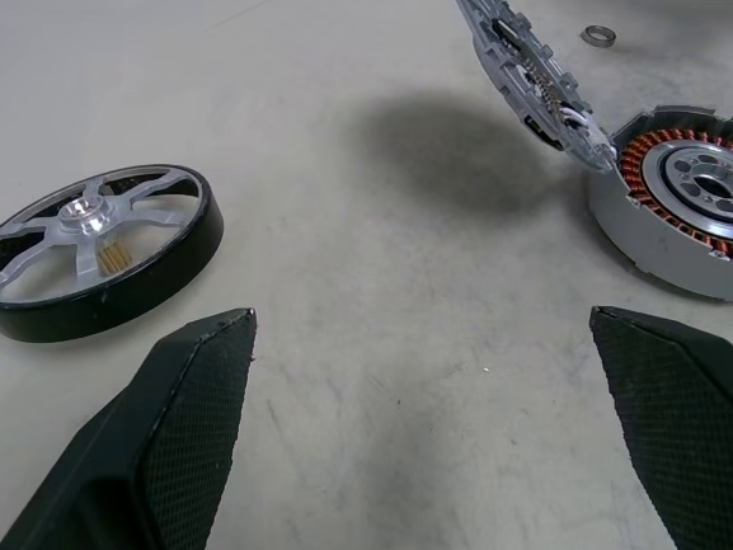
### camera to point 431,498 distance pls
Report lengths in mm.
152 millimeters

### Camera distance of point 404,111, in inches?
10.4 inches

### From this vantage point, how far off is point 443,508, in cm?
15.1 centimeters

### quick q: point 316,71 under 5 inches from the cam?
no

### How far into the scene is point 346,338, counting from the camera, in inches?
7.2 inches

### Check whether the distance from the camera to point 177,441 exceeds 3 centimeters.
yes

